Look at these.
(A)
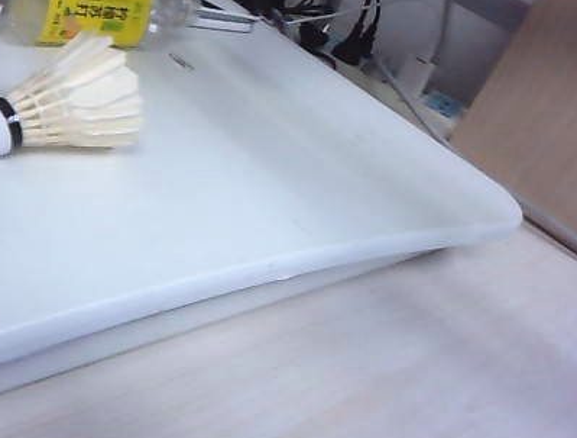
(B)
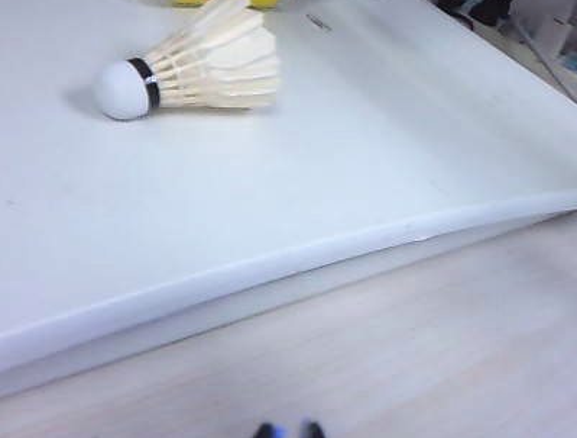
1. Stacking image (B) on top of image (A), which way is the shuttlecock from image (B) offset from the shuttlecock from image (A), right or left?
Right.
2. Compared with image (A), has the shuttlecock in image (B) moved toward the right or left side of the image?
Right.
